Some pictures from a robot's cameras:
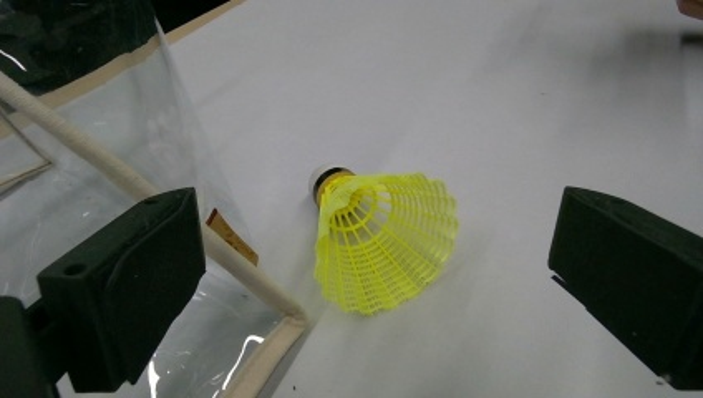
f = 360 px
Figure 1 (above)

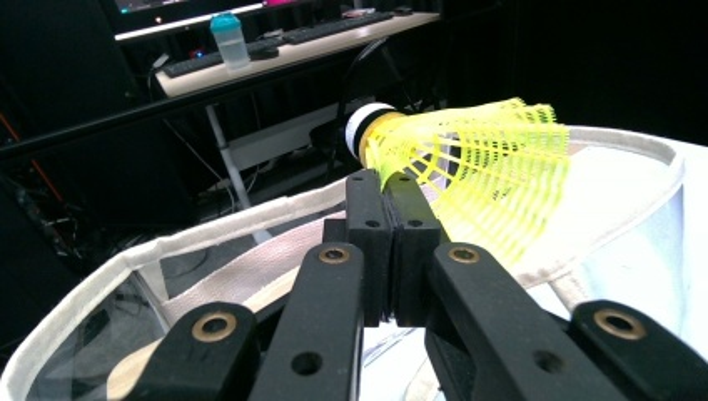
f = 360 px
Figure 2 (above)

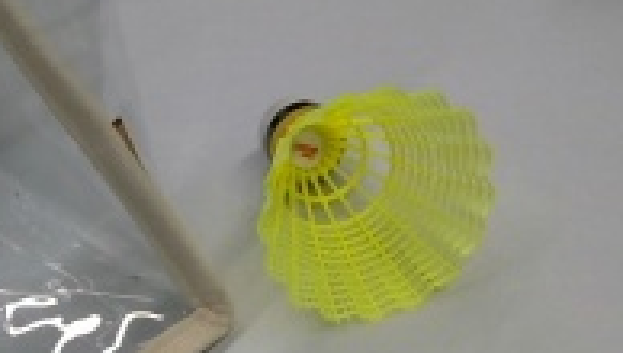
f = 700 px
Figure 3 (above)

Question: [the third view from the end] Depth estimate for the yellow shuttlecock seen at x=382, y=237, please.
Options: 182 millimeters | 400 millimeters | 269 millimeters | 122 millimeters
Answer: 182 millimeters

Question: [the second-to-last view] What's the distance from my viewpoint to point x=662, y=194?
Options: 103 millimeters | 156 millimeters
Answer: 156 millimeters

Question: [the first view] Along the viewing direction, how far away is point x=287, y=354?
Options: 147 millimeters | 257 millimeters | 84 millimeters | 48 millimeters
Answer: 147 millimeters

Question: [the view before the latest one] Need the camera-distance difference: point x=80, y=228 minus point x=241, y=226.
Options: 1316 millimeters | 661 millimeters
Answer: 1316 millimeters

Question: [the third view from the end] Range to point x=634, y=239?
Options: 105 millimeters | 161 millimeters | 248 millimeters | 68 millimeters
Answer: 68 millimeters

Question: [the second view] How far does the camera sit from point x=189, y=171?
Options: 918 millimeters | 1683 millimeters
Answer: 1683 millimeters

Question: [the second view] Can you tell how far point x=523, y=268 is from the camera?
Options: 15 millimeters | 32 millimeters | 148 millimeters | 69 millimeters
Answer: 148 millimeters

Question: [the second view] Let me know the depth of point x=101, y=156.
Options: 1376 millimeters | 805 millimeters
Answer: 1376 millimeters

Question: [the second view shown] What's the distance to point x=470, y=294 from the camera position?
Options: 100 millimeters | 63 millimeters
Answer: 63 millimeters

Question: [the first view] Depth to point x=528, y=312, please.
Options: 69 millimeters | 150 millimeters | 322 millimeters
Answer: 150 millimeters

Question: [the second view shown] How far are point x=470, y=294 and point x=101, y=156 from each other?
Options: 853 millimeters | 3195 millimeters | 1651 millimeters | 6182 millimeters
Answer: 1651 millimeters

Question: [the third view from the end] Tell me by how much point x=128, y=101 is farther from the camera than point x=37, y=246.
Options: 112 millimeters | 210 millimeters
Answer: 112 millimeters

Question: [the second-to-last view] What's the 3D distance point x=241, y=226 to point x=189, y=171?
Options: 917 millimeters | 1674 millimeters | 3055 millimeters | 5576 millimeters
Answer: 1674 millimeters

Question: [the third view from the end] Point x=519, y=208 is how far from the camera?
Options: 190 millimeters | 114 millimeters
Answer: 190 millimeters

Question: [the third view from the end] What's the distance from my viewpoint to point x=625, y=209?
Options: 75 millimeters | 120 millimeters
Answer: 75 millimeters

